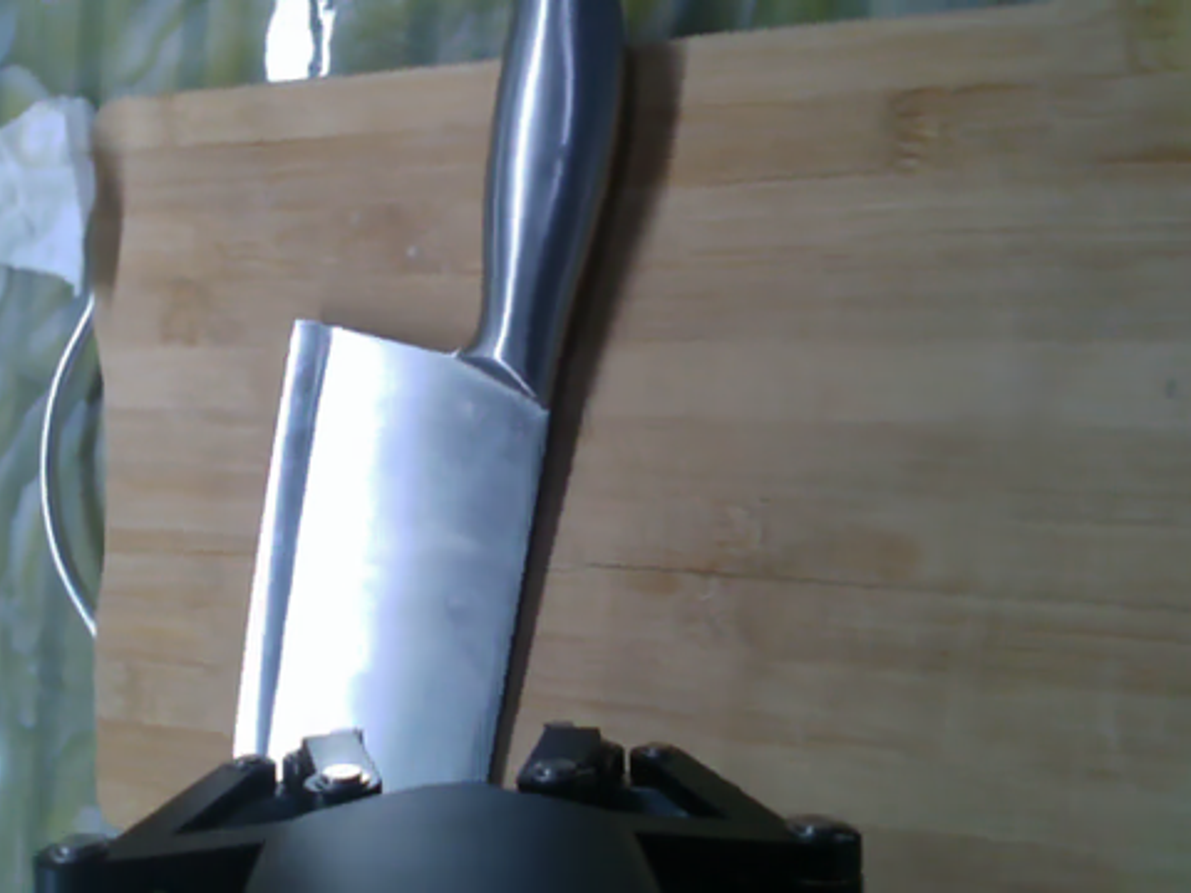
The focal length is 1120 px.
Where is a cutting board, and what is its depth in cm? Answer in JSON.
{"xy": [894, 594], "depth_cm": 27.9}
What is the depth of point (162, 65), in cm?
36.6
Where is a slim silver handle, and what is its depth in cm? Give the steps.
Location: (557, 102)
Edge pixels: (487, 189), (598, 204)
Apparent size = sqrt((598 - 487)^2 + (204 - 189)^2) = 112 px
Real size ≈ 2.9 cm
Distance = focal length * real size / apparent size = 1120 * 2.9 / 112 = 29.0 cm
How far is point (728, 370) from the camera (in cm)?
29.0
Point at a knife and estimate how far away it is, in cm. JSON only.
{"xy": [415, 425], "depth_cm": 31.4}
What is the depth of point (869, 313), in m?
0.277
